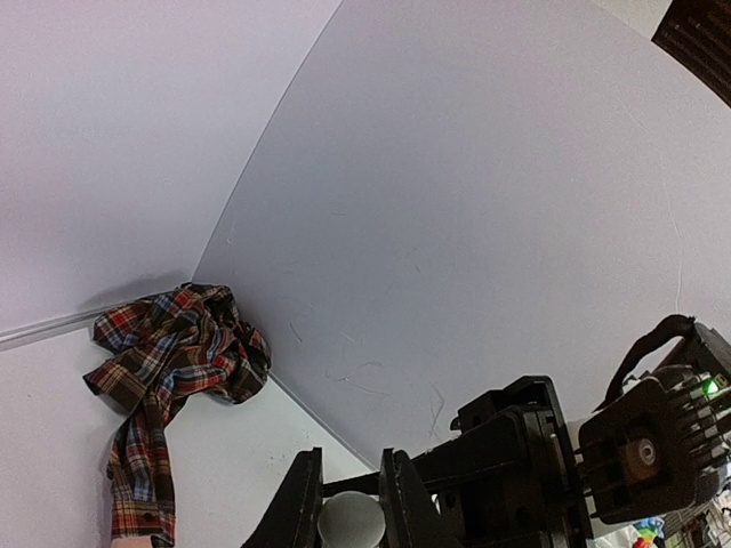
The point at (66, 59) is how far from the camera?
13.8 inches
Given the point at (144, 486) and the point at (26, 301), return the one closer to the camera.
the point at (144, 486)
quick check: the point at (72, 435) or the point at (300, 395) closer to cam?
the point at (72, 435)
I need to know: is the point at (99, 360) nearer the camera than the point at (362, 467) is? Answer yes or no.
yes
